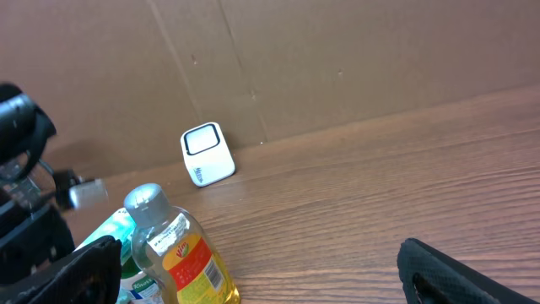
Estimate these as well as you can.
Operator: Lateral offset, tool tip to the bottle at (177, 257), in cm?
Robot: 7.6 to the left
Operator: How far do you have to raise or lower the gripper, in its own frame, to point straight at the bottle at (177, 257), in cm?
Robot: 10.4 down
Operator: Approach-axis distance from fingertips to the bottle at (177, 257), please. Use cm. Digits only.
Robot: 9.8
